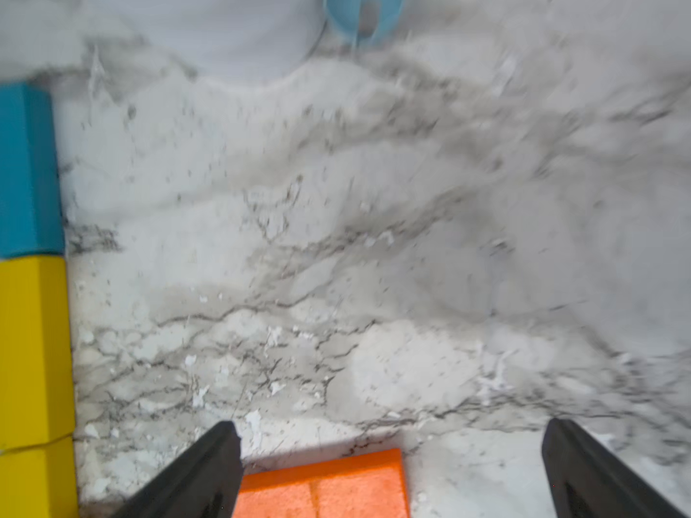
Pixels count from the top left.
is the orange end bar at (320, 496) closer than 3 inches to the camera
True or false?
false
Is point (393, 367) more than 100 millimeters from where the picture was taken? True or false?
true
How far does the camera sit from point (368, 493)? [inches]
6.2
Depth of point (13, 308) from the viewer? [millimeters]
196
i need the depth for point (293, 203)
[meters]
0.188
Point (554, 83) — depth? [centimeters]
16.7
